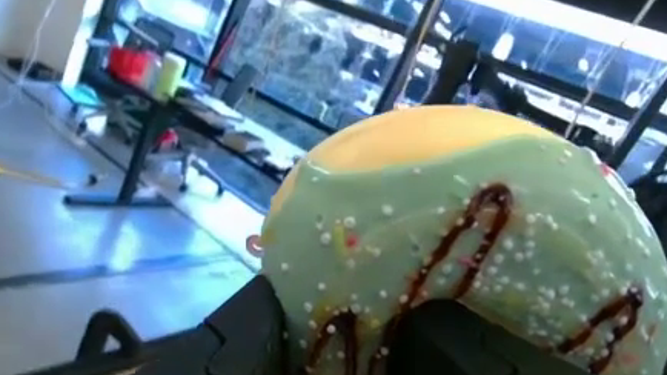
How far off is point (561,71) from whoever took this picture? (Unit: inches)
140.3
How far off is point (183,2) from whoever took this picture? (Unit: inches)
181.8
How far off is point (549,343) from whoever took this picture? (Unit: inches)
3.5
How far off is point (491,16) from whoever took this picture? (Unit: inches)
146.2
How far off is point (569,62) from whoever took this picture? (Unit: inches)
139.5
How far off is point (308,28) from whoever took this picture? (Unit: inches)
166.8
